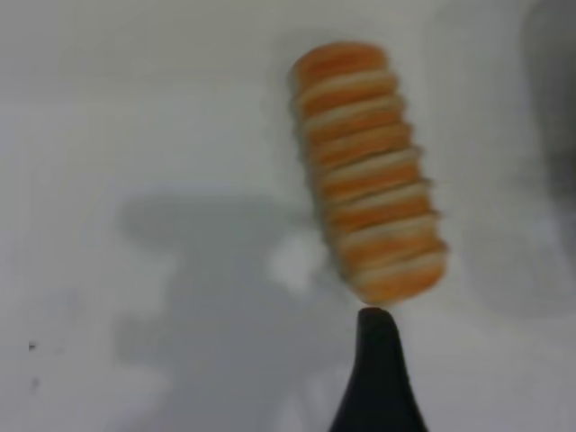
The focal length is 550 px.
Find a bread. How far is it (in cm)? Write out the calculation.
Pixel: (381, 218)
Edges: (331, 44), (403, 298)
Size in the image = sqrt((403 - 331)^2 + (298 - 44)^2) = 264 px
True size: about 14.9 cm
Distance from the camera = focal length * true size / size in the image = 550 * 14.9 / 264 = 31.0 cm
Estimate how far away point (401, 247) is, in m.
0.298
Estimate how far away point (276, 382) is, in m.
0.322
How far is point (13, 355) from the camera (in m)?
0.305
